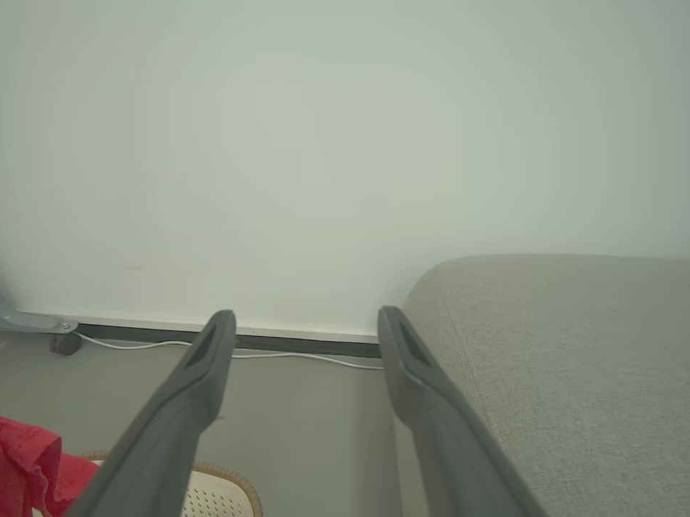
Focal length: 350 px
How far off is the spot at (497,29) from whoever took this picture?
~52.4 centimeters
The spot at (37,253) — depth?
~72.2 centimeters
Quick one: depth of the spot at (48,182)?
~64.3 centimeters
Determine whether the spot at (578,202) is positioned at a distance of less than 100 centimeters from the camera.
yes
